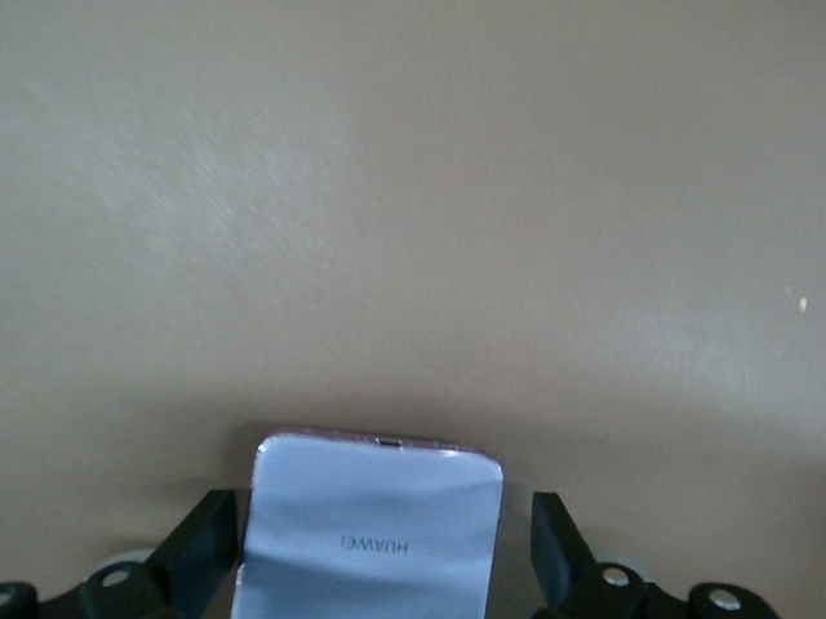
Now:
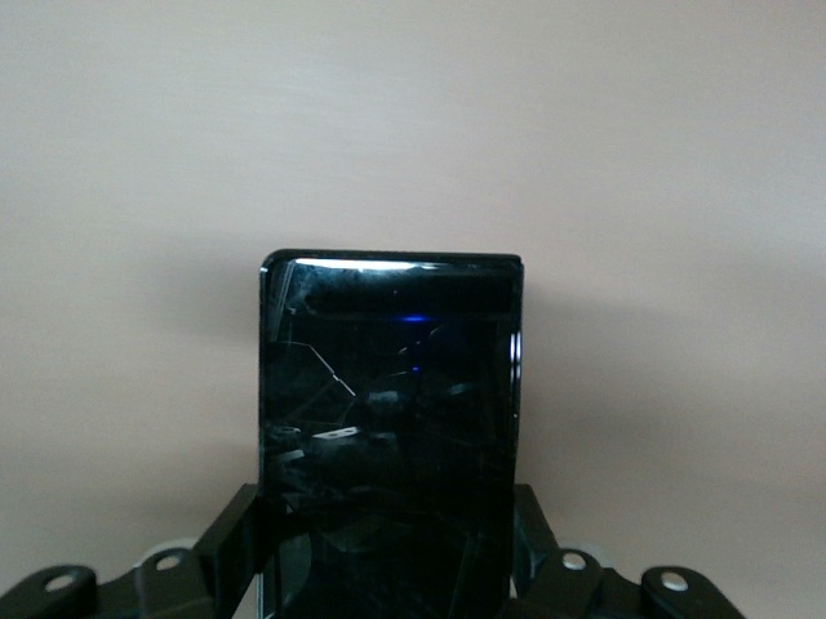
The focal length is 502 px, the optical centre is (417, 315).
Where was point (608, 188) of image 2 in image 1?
[164, 21]
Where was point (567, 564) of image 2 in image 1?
on the gripper
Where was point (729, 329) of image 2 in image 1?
[341, 229]
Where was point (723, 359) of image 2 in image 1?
[334, 270]
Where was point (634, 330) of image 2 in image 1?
[203, 217]
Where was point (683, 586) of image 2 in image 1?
on the gripper
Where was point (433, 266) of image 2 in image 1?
moved
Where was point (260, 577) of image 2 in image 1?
moved
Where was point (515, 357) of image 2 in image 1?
moved
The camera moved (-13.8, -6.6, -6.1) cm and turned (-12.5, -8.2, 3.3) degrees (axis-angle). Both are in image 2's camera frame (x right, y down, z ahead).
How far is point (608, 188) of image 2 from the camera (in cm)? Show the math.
In image 1: (164, 21)
Lens distortion: small
With the camera's turn undone = (164, 21) rotated by (12.5, 8.2, -3.3) degrees = (195, -106)
Parallax in x = 195 - 608 = -413 px
Pixels from centre = 195 - 417 = -222 px
Depth = (focal length · move right - pixels from centre · move ahead) / parallax = (502 · (-13.8) - (-222) · (-6.1)) / (-413) = (-6927.6 - 1354.2) / (-413) = -8281.8 / (-413) = 20.1 cm
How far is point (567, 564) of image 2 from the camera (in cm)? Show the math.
In image 1: it moves with the camera, so can't triangulate
Depth ≈ 10.8 cm
